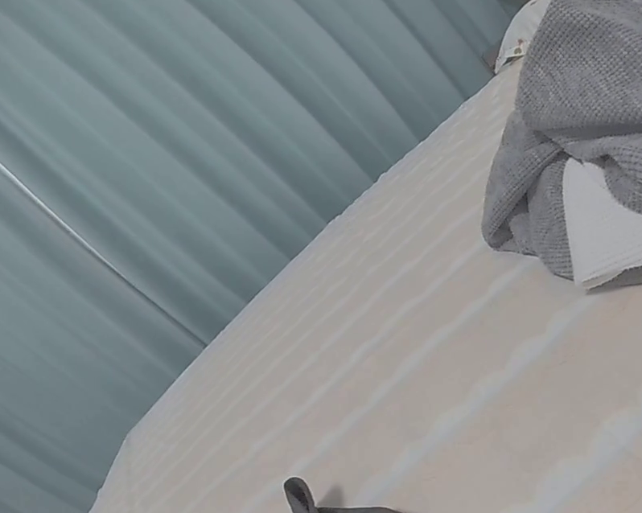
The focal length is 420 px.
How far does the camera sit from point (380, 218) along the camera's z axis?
0.688m

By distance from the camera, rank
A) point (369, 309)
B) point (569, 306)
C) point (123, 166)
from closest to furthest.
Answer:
point (569, 306) < point (369, 309) < point (123, 166)

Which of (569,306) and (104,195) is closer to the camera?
(569,306)

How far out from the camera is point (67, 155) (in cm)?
130.7

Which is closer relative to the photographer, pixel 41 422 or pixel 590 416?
pixel 590 416

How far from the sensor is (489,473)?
0.154 metres

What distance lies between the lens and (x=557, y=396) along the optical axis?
160 mm

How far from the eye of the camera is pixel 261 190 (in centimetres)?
135.7

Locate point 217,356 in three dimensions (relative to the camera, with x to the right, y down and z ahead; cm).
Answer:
(-23.0, 21.0, 89.0)

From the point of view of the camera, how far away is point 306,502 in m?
0.203

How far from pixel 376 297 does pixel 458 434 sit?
23.9 centimetres

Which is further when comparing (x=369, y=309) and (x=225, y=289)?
(x=225, y=289)

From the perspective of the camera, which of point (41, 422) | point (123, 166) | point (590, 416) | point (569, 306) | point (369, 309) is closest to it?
point (590, 416)

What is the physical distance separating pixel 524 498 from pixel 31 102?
64.97 inches

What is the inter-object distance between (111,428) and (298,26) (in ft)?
5.228

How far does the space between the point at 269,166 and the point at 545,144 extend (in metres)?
1.149

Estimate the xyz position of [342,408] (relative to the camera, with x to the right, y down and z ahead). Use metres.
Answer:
(0.015, 0.113, 0.299)

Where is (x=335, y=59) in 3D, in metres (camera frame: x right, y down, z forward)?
(0.033, -0.605, 1.282)

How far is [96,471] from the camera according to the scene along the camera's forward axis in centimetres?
157.5

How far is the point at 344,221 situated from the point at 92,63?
39.20 inches

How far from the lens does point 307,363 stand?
0.428m

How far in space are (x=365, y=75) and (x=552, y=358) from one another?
1267 millimetres

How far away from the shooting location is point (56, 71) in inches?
49.09
